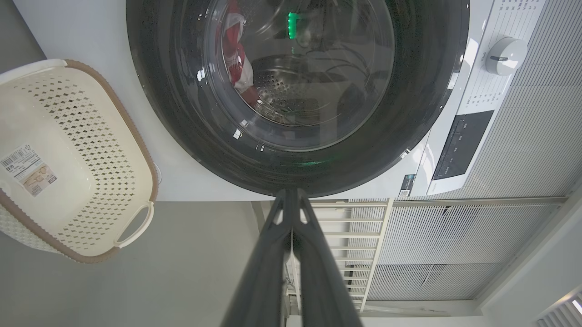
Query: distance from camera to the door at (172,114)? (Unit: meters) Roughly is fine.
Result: 0.40 meters
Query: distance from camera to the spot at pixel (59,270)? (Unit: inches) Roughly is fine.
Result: 16 inches
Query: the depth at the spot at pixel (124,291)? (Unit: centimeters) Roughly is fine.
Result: 54 centimeters
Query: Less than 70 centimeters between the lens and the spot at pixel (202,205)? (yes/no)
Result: No
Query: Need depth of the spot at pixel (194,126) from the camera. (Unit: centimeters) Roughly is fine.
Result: 41 centimeters
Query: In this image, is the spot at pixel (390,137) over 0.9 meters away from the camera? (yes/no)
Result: No
